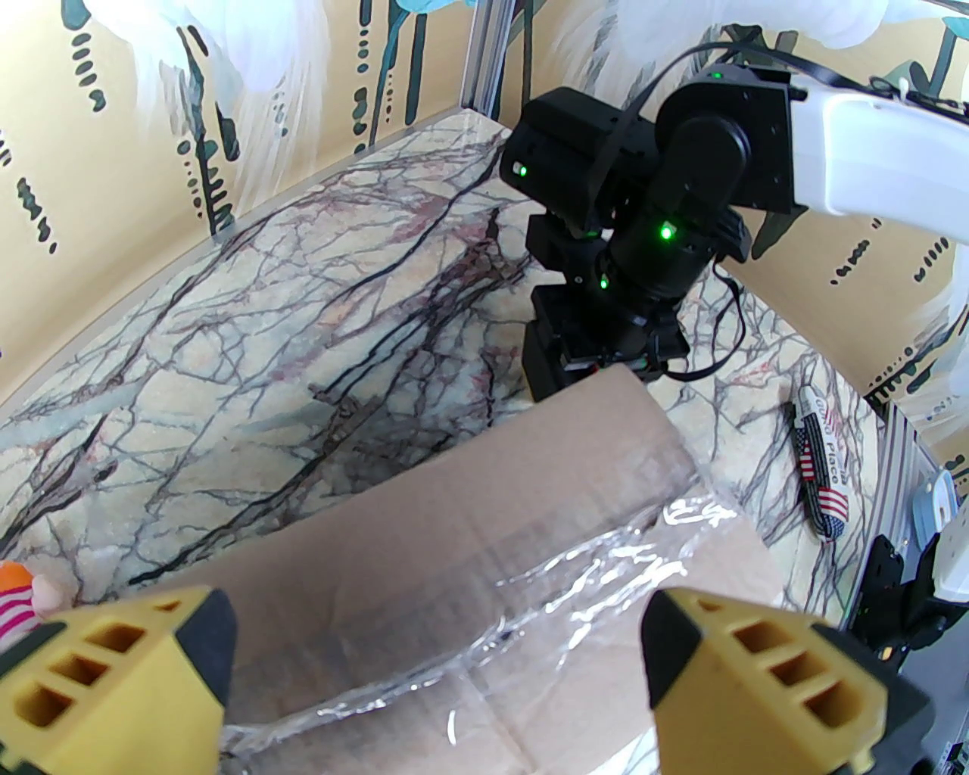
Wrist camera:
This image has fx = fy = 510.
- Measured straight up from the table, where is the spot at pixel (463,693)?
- 17 cm.
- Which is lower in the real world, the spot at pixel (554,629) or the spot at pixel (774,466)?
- The spot at pixel (774,466).
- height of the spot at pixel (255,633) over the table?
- 17 cm.
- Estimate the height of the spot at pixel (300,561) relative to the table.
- 17 cm.
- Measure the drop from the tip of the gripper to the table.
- 24 cm.
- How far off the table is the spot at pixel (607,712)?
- 17 cm.
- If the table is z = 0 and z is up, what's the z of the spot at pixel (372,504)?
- 16 cm.
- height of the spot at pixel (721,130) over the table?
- 27 cm.
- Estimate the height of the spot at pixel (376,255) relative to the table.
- 0 cm.
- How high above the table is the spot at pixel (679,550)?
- 17 cm.
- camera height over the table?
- 34 cm.
